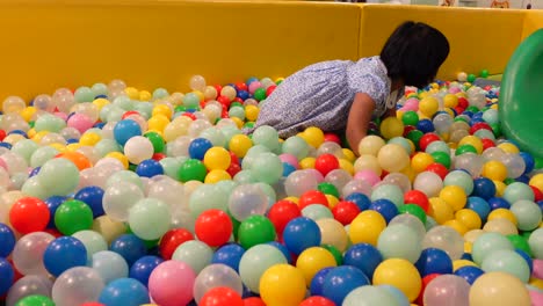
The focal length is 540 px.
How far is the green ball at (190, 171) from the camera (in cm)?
119.2
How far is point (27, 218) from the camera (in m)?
0.901
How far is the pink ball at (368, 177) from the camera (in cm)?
123.1
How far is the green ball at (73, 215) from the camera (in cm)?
91.2
